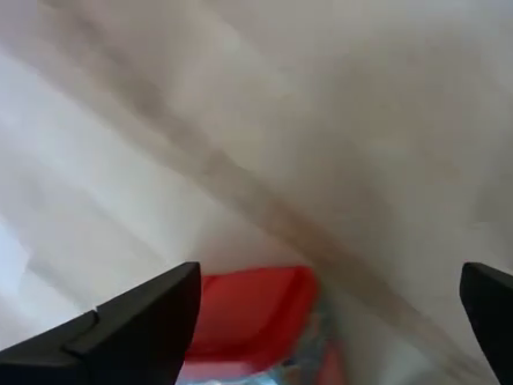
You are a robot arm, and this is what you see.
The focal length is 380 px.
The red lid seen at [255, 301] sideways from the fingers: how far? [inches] Left: 0.9 inches
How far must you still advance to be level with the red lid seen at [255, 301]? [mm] 7 millimeters
